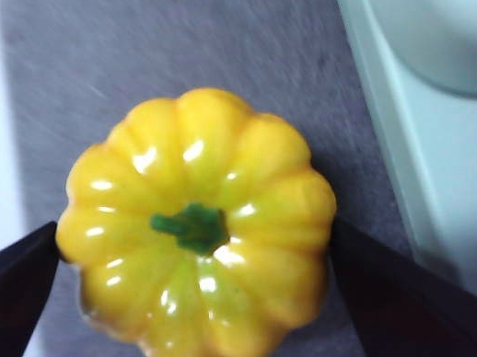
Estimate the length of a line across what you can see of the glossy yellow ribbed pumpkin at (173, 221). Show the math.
Real size ≈ 6.6 cm
Edge pixels: (67, 208), (327, 240)
Size in pixels = √((327 − 67)² + (240 − 208)²) = 262 px
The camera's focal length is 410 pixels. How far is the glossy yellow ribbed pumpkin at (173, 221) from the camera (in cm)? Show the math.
Distance = focal length × real size / size in pixels = 410 × 6.6 / 262 = 10.3 cm
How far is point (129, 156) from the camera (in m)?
0.105
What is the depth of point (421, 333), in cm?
8.0
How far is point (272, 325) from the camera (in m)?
0.096
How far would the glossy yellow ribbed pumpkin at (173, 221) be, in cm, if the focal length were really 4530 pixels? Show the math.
Distance = focal length × real size / size in pixels = 4530 × 6.6 / 262 = 114.1 cm
